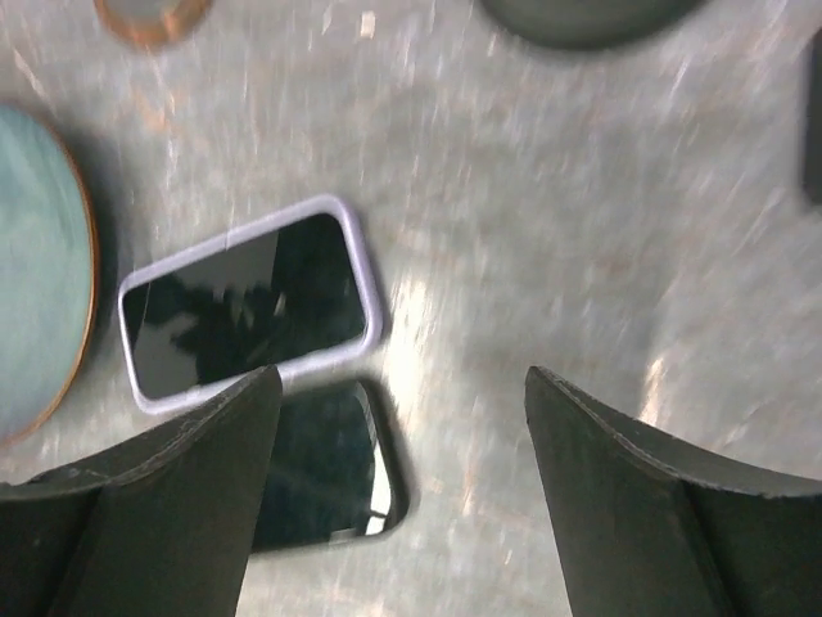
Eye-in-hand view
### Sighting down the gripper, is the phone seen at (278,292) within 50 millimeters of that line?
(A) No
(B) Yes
(A)

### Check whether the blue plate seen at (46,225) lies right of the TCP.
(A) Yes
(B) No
(B)

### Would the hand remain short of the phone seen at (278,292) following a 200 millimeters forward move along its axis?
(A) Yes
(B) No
(B)

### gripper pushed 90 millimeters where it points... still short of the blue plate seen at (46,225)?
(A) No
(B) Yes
(B)

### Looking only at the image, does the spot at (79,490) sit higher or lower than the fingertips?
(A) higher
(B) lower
(B)

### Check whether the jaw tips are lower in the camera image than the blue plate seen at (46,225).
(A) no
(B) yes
(B)

